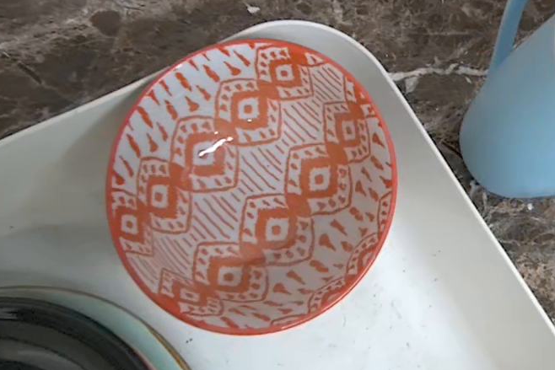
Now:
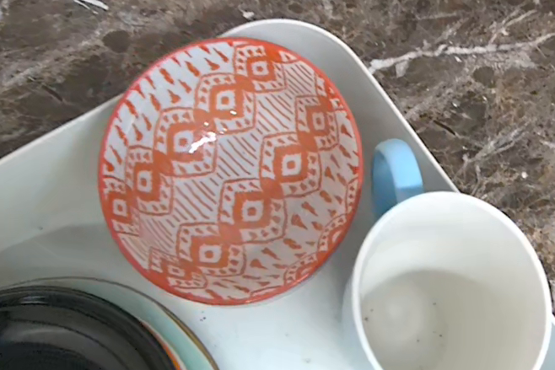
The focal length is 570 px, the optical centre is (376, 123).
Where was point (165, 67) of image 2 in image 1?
[181, 71]
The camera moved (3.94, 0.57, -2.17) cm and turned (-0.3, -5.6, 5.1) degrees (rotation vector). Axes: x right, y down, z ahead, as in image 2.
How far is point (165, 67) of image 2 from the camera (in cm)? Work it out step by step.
In image 1: (181, 71)
Lens distortion: small
Without the rotation = (181, 71) rotated by (0.3, 5.6, -5.1) degrees = (237, 84)
Disparity in x = 237 − 165 = 72 px
Pixels from centre = 237 − 376 = -139 px
Depth = (focal length × move right − pixels from centre × move ahead) / disparity = (570 × 3.94 − (-139) × (-2.17)) / 72 = (2245.8 − 301.63) / 72 = 1944.17 / 72 = 27.0 cm
